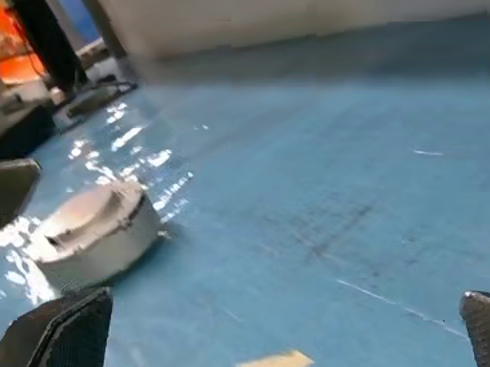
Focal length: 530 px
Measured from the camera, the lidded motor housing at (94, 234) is 346 millimeters away.
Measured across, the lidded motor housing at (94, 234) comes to 88 millimeters.
